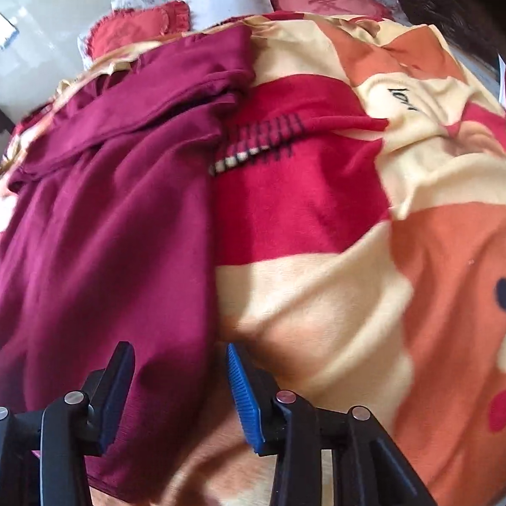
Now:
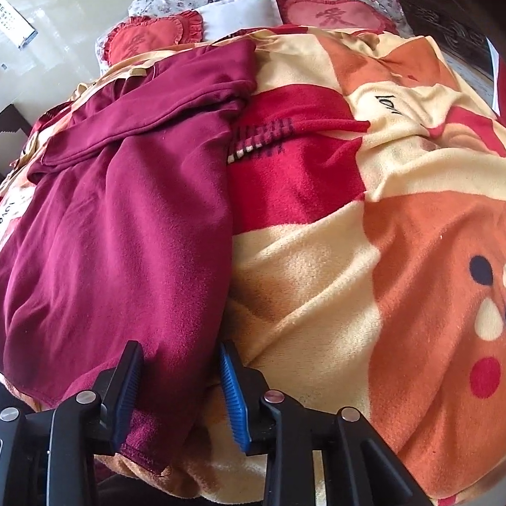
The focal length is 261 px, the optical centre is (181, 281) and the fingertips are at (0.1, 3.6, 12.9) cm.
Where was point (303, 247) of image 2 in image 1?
[329, 286]
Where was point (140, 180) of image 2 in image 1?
[124, 190]
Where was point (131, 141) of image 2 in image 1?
[114, 144]
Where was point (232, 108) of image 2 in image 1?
[229, 102]
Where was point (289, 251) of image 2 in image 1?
[313, 292]
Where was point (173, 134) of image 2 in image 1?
[159, 135]
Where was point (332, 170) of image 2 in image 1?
[353, 180]
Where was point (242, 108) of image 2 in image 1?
[239, 102]
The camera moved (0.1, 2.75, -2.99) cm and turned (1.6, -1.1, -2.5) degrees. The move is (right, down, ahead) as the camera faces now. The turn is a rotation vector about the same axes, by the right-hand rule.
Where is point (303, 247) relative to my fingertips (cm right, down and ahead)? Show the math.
Same point in image 1: (329, 286)
Lens distortion: too large to triangulate
Depth by eye ≈ 13.3 cm
Right of the camera ≈ 6.8 cm
Down from the camera ≈ -1.9 cm
Offset = (right, down, depth) - fingertips = (6.8, -1.9, 13.3) - (0.1, 3.6, 12.9) = (6.7, -5.5, 0.4) cm
Between the fingers? no
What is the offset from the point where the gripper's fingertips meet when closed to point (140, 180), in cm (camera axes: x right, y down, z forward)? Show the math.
Same point in image 1: (124, 190)
Lens distortion: too large to triangulate
Depth by eye ≈ 20.5 cm
Right of the camera ≈ -3.4 cm
Down from the camera ≈ -8.4 cm
Offset = (right, down, depth) - fingertips = (-3.4, -8.4, 20.5) - (0.1, 3.6, 12.9) = (-3.5, -12.0, 7.6) cm
Between the fingers? no
